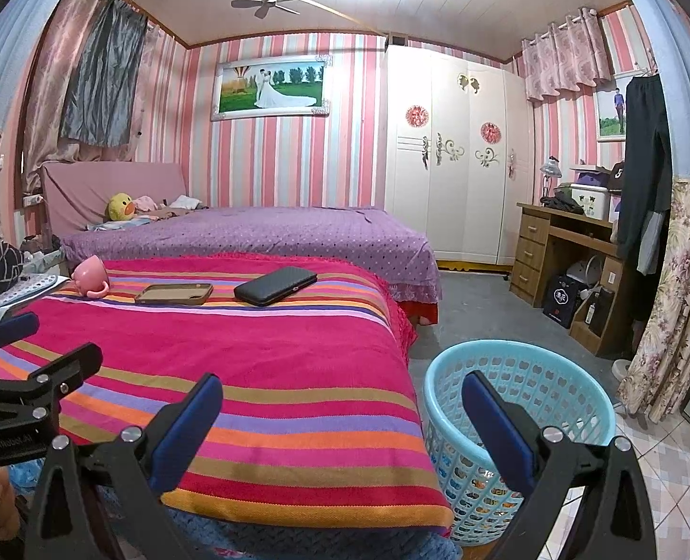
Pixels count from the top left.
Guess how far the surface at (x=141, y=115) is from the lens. 1.85 m
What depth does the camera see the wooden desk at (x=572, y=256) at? 1.69 m
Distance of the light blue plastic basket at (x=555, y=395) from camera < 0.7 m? yes
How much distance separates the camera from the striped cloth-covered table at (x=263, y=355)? 0.32 m
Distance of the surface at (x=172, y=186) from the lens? 2.66 m
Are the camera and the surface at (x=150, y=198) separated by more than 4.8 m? no
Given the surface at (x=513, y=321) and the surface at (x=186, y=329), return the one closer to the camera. the surface at (x=186, y=329)
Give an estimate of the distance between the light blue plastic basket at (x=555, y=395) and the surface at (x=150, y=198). 2.84 m
